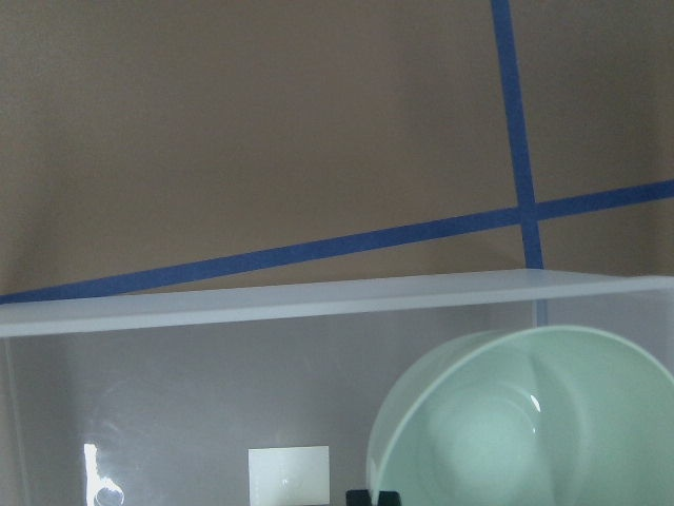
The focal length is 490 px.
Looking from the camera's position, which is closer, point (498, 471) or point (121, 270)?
point (498, 471)

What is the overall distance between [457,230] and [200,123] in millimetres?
148

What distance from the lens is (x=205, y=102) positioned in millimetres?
253

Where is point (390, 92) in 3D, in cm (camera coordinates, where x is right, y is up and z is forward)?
(2.8, 8.7, 26.0)

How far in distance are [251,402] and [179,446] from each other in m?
0.046

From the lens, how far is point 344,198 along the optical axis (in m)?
0.264

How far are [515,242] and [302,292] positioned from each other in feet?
0.399

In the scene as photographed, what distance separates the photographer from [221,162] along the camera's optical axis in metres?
0.257

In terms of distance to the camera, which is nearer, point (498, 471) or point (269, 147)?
point (498, 471)

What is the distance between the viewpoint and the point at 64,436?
262 mm

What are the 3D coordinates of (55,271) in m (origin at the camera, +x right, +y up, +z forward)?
(-0.147, -0.008, 0.255)

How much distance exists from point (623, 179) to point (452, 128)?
104 mm

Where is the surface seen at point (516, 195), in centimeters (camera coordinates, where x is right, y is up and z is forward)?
(9.9, 3.3, 27.1)

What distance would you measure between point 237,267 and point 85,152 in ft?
0.317

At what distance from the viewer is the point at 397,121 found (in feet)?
0.860

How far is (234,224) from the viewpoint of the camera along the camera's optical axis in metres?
0.260

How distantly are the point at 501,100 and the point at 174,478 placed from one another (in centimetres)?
27.3

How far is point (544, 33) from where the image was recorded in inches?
10.43

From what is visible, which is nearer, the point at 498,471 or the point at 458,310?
the point at 498,471

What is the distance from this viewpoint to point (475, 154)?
0.267 metres

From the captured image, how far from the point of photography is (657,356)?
28.4 cm
